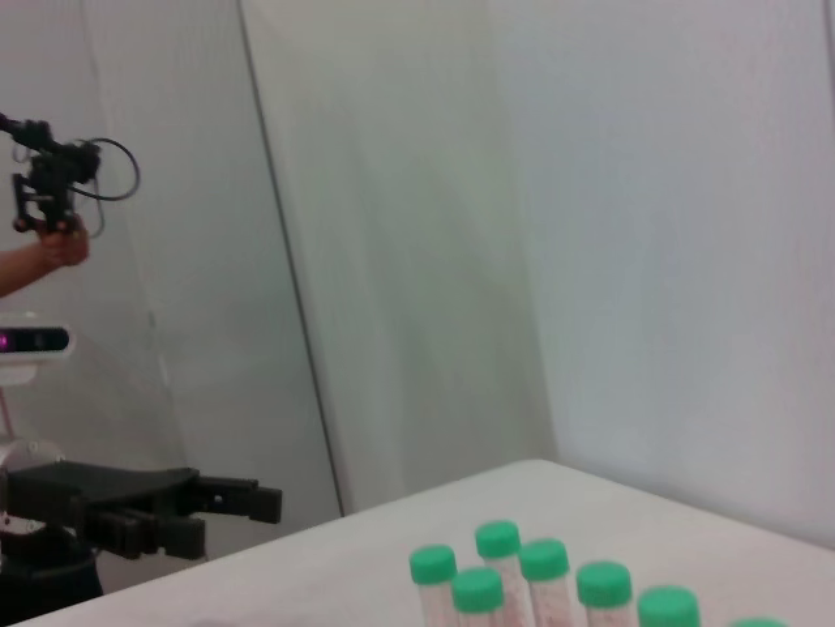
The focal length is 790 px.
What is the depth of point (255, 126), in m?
1.684
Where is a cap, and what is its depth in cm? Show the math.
Position in the image: (604, 581)
Endpoints: (577, 585), (630, 585)
Apparent size = 630 - 577 = 53 px
Actual size ≈ 2.1 cm
Depth = focal length · actual size / apparent size = 790 · 2.1 / 53 = 31.3 cm
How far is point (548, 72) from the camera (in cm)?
72.8
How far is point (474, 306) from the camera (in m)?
1.186
